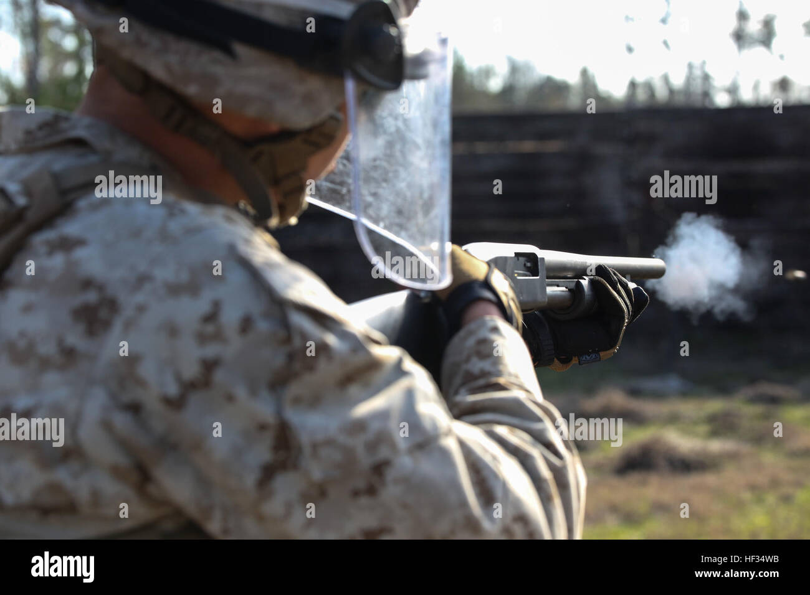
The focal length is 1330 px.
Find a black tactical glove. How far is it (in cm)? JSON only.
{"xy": [586, 330], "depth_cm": 134.1}
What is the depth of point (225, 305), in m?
0.831
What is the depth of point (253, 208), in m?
0.951
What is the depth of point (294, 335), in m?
0.833
